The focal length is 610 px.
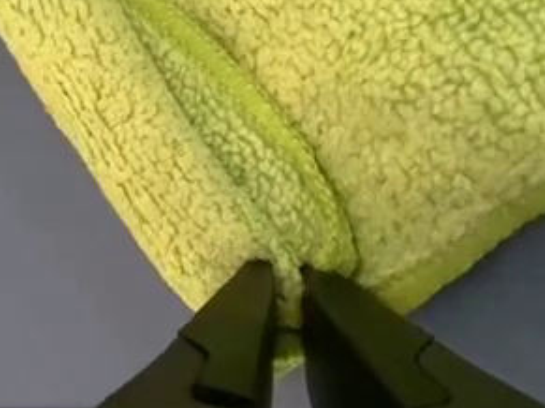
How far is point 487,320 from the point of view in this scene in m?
0.11

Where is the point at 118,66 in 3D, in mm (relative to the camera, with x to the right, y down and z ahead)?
(-30, -27, 115)

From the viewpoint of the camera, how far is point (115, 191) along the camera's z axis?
11.8 cm

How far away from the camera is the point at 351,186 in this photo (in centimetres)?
10.8

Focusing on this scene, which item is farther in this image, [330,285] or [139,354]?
[139,354]

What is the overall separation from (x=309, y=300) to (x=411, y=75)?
4.0 cm

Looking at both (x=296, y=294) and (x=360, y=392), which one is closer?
(x=360, y=392)

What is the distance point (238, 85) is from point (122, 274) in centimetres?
5.7

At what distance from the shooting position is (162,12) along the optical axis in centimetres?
11.7

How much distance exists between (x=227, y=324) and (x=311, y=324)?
0.02 metres

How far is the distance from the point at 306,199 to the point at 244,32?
0.112 feet

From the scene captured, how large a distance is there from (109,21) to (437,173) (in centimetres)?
6.8

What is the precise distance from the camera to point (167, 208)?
0.374 ft

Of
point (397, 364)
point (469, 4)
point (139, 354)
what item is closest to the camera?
point (397, 364)

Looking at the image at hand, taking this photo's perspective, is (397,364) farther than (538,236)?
No

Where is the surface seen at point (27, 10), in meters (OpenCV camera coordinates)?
(-0.052, -0.041, 0.122)

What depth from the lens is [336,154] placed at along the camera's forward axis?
4.28 inches

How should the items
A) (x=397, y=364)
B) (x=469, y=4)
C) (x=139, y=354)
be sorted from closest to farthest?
1. (x=397, y=364)
2. (x=469, y=4)
3. (x=139, y=354)

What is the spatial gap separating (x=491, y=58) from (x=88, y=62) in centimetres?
7.4

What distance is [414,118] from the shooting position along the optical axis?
10.1 centimetres

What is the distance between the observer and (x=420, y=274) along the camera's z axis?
0.350 feet

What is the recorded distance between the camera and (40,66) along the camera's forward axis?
4.80 inches

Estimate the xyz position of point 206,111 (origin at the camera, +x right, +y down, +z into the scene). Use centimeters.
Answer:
(-1.3, -1.7, 11.3)
